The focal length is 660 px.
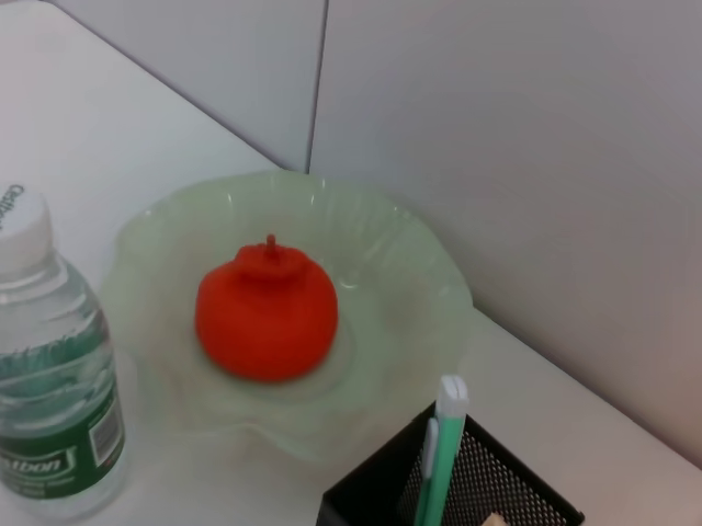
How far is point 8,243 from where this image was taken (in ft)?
0.74

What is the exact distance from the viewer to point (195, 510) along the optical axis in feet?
1.13

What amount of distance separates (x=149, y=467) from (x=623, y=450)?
10.98 inches

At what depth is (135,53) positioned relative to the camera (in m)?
0.65

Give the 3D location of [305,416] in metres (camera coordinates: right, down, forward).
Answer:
(-0.031, 0.090, 0.391)

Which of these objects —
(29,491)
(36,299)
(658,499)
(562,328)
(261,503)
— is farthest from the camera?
(562,328)

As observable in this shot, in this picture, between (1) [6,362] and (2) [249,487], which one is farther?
(2) [249,487]

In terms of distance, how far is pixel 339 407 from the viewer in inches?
15.70

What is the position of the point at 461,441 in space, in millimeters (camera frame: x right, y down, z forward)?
(44, 75, 284)

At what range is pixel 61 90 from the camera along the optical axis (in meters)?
0.61

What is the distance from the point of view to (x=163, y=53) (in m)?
0.62

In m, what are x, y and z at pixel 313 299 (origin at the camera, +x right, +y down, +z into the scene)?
(-0.027, 0.021, 0.393)

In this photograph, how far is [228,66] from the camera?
0.56 meters

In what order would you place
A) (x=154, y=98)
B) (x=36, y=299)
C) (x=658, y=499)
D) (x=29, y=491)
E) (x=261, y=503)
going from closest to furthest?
(x=36, y=299)
(x=29, y=491)
(x=261, y=503)
(x=658, y=499)
(x=154, y=98)

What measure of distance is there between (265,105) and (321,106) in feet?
0.22

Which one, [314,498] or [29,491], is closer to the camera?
[29,491]

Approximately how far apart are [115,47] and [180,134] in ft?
0.53

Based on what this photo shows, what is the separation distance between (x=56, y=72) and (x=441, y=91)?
0.40 m

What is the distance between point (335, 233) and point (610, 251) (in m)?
0.18

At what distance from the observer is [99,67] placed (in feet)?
2.12

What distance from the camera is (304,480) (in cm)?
36.4

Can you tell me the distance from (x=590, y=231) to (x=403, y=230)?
121mm

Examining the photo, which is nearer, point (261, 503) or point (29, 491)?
point (29, 491)
